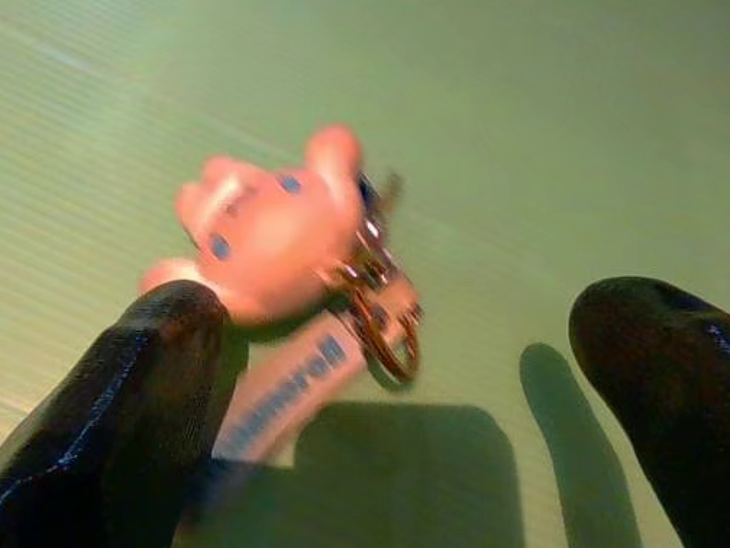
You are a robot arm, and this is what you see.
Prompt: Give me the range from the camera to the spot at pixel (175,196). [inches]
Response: 5.1 in

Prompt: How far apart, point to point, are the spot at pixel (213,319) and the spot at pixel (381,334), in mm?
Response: 35 mm

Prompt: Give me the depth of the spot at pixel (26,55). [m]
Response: 0.138 m

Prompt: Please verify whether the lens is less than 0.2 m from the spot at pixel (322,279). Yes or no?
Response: yes

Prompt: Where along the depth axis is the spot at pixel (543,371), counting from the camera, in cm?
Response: 13.0 cm

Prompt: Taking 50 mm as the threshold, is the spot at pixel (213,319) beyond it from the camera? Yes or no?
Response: yes

